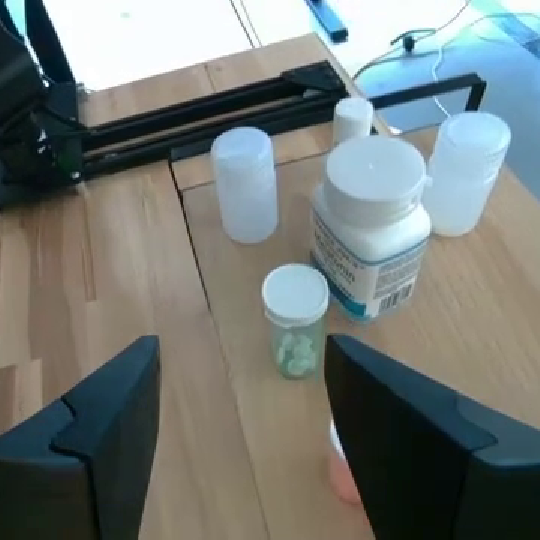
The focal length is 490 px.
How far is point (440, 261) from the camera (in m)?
0.262
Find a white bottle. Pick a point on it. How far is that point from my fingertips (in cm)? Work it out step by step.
Where the fingertips would meet: at (251, 353), depth ~ 10.9 cm
White bottle: at (369, 216), depth ~ 19.6 cm
Forward = object depth - fingertip depth = 19.6 - 10.9 = 8.7 cm
Right of the fingertips ~ 5.6 cm
Down from the fingertips ~ -4.0 cm
Straight-line distance = sqrt(forward**2 + right**2 + down**2) = sqrt(8.7**2 + 5.6**2 + (-4.0)**2) = 11.1 cm
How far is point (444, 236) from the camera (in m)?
0.271
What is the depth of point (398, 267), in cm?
21.4
